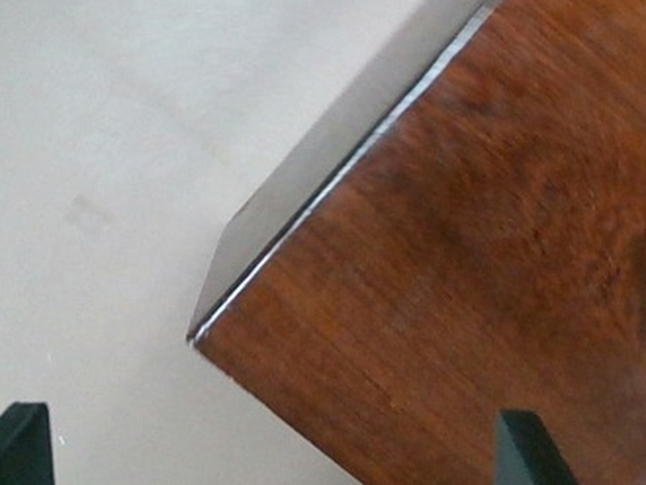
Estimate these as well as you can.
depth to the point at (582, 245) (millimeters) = 319
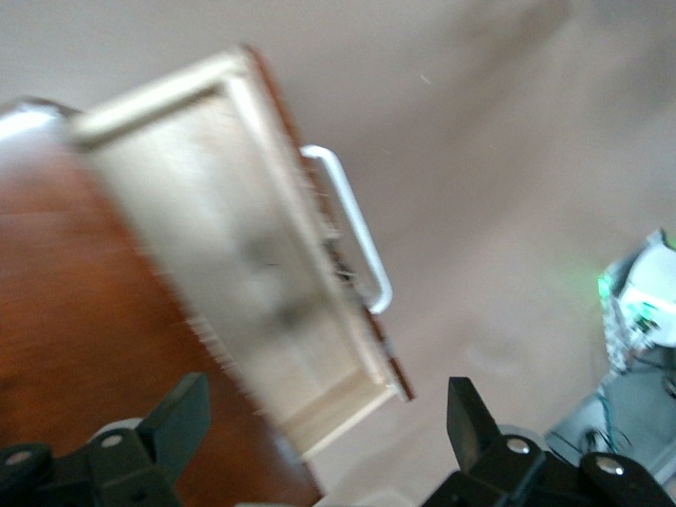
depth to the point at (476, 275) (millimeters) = 639
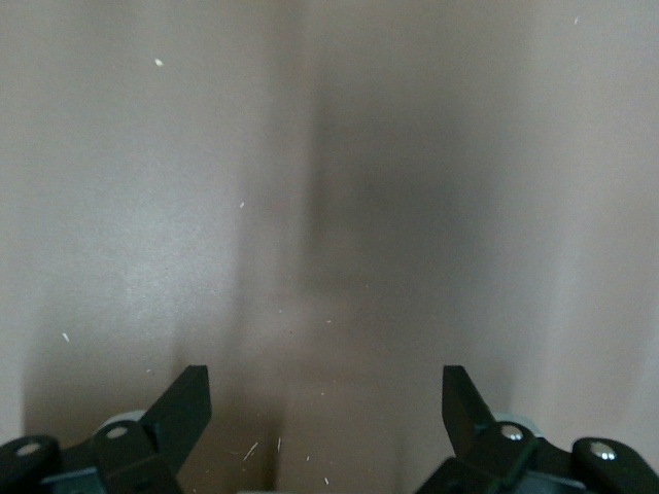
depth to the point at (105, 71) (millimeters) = 252
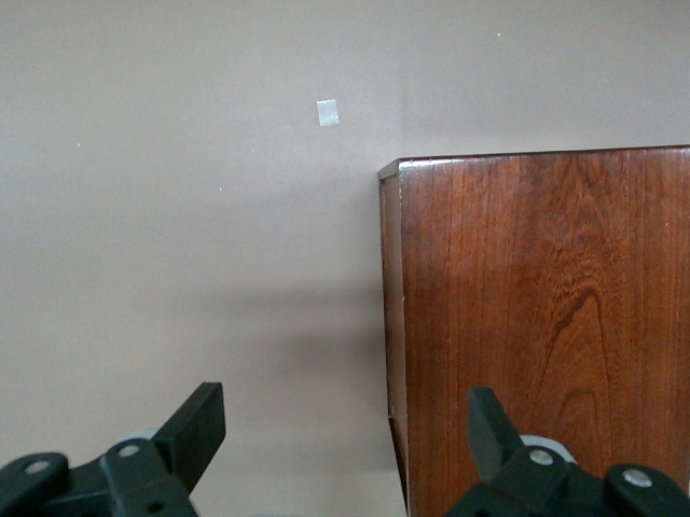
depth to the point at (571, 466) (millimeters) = 105
